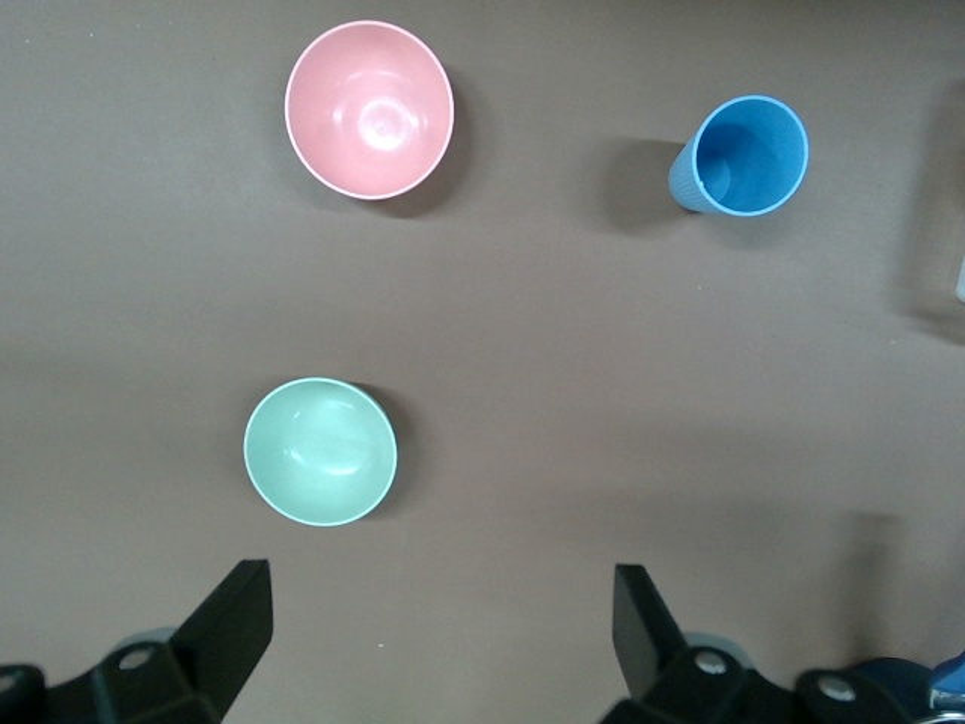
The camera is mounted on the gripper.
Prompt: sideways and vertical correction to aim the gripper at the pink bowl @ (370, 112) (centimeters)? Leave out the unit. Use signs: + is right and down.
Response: (-8.6, -23.7)

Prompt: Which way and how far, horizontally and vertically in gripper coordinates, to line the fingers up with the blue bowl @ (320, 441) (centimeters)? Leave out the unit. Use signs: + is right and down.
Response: (-14.4, 5.9)

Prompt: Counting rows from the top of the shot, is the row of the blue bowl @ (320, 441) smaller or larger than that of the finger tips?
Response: smaller

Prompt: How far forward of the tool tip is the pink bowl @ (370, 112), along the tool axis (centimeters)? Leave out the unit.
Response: 37.0

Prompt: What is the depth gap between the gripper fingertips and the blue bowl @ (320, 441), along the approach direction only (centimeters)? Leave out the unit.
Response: 38.9

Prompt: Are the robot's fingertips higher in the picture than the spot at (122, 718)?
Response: yes

